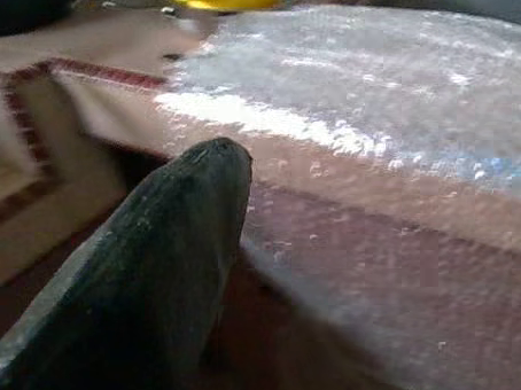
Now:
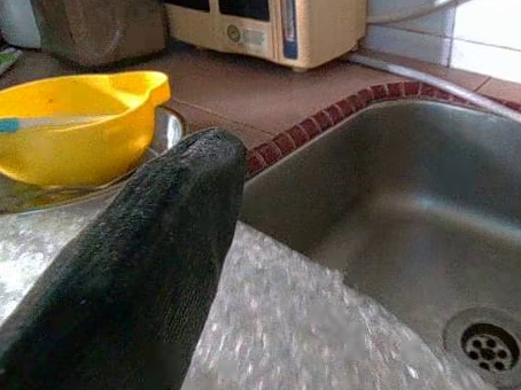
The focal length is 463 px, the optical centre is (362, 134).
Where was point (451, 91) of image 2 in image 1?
out of view
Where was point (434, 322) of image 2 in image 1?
hidden
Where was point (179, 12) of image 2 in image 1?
out of view
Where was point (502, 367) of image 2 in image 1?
hidden
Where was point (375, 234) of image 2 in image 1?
hidden
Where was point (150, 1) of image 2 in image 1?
out of view
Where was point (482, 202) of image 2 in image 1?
hidden
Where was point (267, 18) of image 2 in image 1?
out of view
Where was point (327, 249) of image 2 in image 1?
hidden
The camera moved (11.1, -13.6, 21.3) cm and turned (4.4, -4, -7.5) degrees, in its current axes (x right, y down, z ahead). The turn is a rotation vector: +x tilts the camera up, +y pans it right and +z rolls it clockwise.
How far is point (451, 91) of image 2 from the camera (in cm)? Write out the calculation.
In image 1: out of view, so can't triangulate
Depth ≈ 49.9 cm
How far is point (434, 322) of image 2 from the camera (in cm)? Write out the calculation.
In image 1: hidden, so can't triangulate
Depth ≈ 42.9 cm
